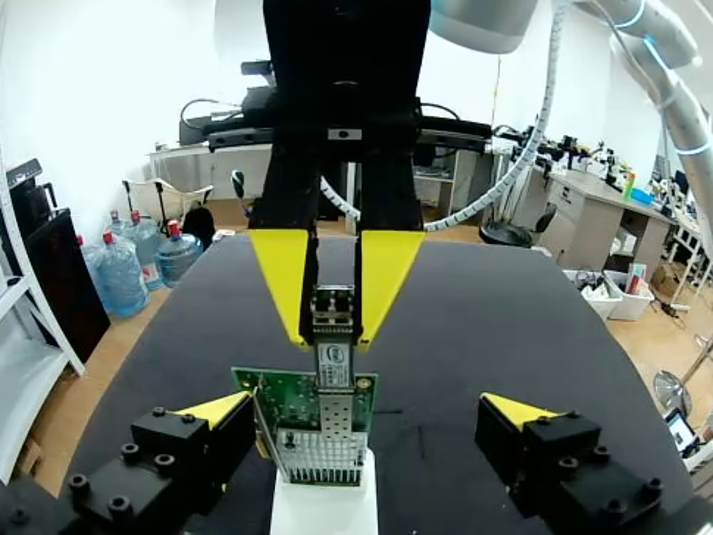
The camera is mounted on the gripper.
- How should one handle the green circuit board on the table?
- It should be held by its edges, with precautions against static discharge and without touching its components.
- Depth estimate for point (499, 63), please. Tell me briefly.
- The camera is separated from point (499, 63) by 2125 mm.
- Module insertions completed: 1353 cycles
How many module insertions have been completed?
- A total of 1353 module insertion cycles have been completed.
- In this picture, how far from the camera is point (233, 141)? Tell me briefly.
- The depth at point (233, 141) is 144 mm.
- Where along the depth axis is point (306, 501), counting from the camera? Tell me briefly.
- The camera sees point (306, 501) at a depth of 186 mm.
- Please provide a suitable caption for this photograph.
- A robotic gripper with yellow fingertips holds a metallic module at a green circuit board on a dark table.
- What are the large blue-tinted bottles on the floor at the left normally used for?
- They are normally used for storing and supplying drinking water.
